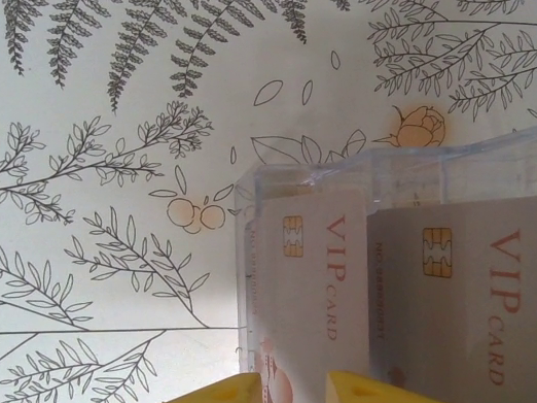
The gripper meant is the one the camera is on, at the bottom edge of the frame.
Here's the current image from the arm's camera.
left or right for the pale VIP card located at <466, 303> -> Right
Please report the distance between the lens and the pale VIP card located at <466, 303>. A rough figure will do. -> 3 inches
